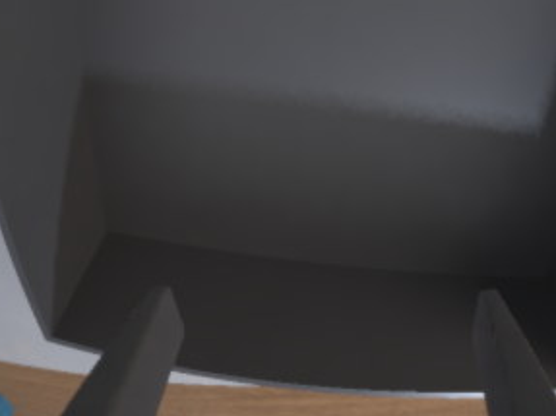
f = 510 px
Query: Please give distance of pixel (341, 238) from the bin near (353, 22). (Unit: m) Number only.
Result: 0.120
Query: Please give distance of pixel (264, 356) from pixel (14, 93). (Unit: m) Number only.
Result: 0.158
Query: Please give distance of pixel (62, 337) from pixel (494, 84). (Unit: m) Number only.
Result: 0.239
